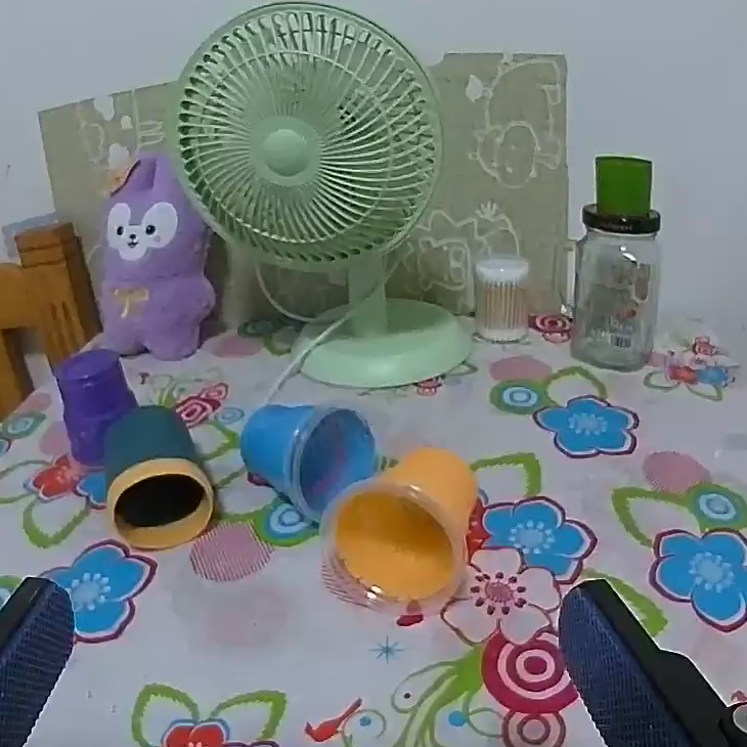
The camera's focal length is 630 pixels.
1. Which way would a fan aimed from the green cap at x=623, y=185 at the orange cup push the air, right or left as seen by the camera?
Left.
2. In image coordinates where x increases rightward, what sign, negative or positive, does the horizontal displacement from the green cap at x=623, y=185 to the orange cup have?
Negative.
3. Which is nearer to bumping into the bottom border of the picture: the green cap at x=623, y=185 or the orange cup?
The orange cup.
